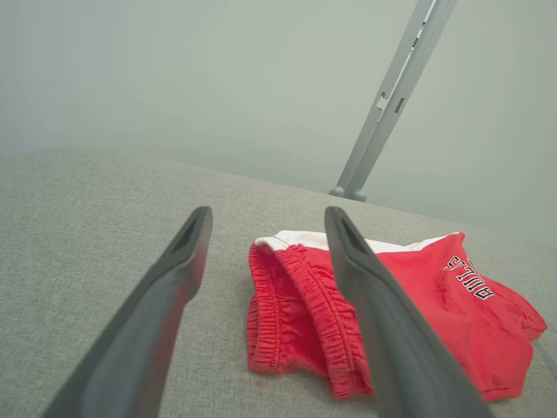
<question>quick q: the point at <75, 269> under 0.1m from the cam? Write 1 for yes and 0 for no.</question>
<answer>0</answer>
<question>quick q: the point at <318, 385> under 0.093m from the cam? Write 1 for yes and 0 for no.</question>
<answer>0</answer>
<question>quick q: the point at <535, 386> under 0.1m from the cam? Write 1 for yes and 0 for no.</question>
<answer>0</answer>
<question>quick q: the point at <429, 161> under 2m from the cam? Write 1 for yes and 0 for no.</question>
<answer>1</answer>
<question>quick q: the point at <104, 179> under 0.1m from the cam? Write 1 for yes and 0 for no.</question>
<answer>0</answer>
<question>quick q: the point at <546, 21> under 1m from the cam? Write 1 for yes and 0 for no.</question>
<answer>1</answer>
